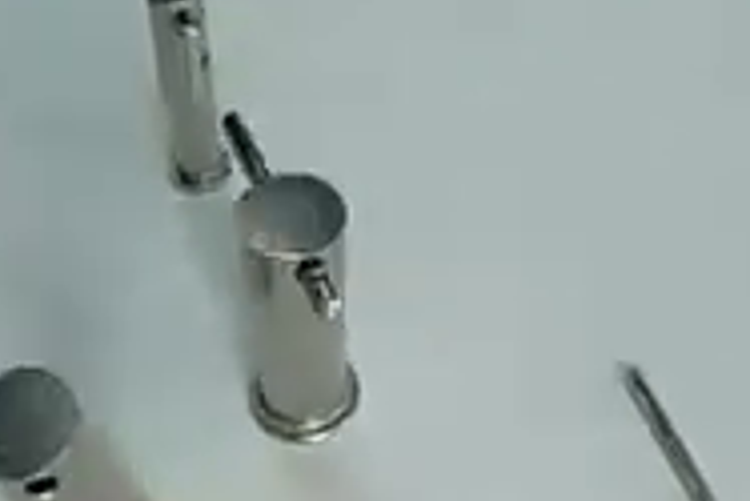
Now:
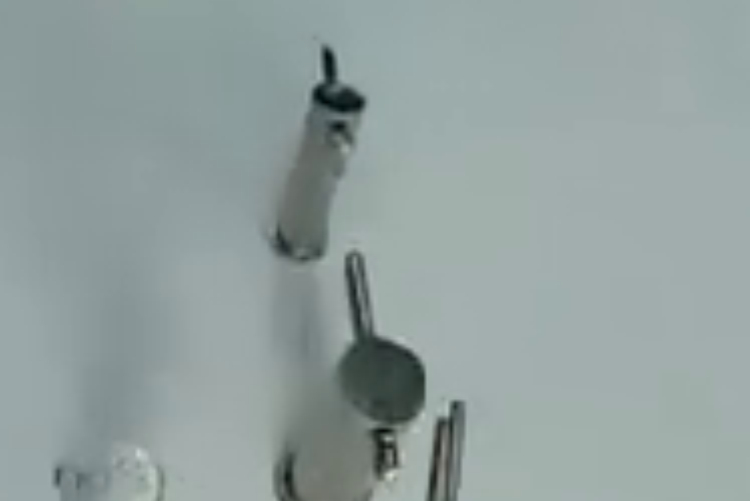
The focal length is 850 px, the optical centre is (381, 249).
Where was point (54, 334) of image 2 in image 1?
out of view
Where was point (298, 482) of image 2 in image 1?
[274, 398]
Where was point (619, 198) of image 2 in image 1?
[517, 23]
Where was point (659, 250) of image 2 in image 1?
[577, 56]
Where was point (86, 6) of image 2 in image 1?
out of view
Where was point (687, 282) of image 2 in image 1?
[618, 75]
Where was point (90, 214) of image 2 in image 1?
out of view
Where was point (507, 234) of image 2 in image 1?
[413, 92]
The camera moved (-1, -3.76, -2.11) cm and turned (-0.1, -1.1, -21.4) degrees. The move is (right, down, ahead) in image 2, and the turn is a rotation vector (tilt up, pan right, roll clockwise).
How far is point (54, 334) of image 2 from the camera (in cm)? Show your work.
In image 1: out of view, so can't triangulate
Estimated depth ~ 22.5 cm
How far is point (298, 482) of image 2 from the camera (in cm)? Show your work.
In image 1: (274, 398)
Lens distortion: too large to triangulate
Estimated depth ~ 20.7 cm
